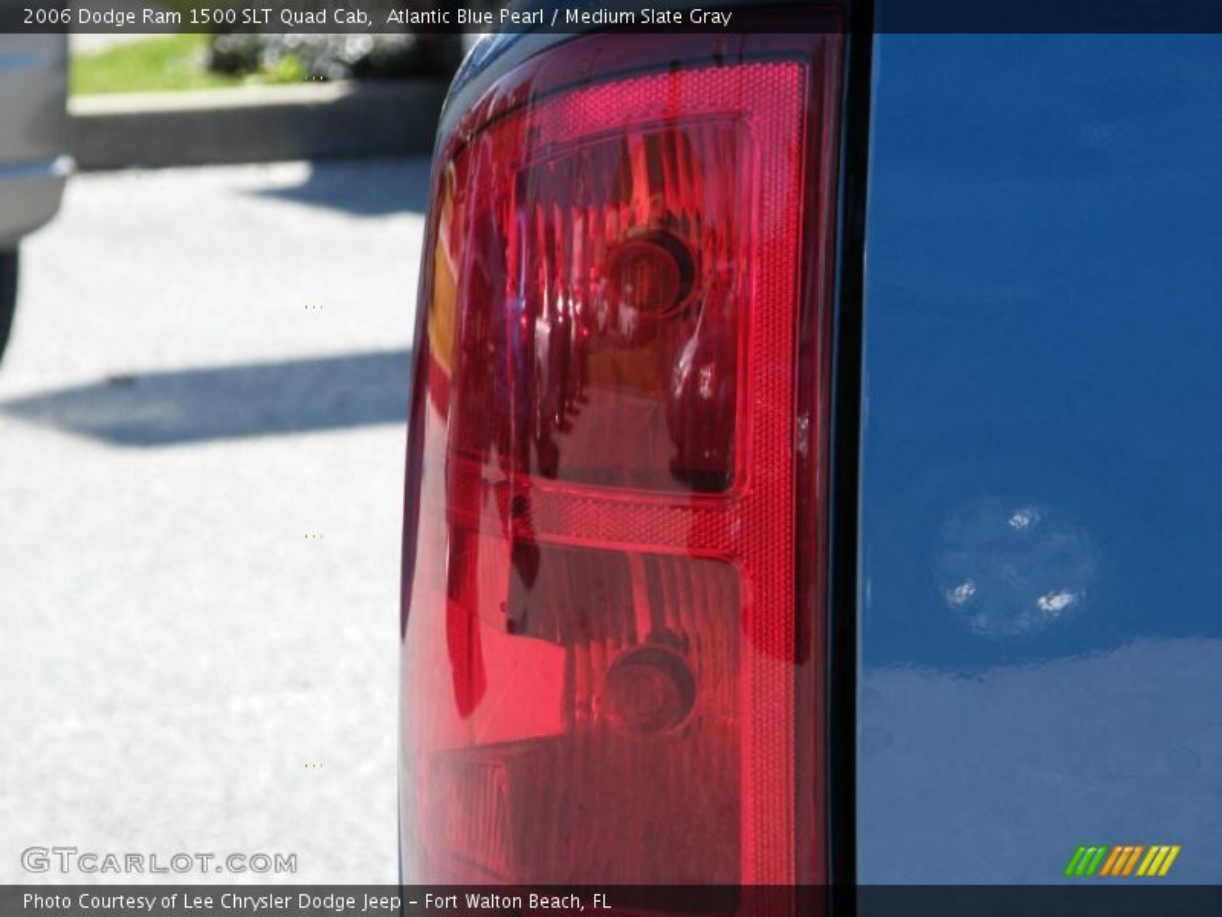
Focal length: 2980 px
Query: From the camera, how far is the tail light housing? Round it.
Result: roughly 4 ft
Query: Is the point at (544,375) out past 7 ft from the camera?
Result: no
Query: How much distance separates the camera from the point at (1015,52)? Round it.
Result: roughly 4 ft
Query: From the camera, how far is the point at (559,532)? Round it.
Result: roughly 4 ft
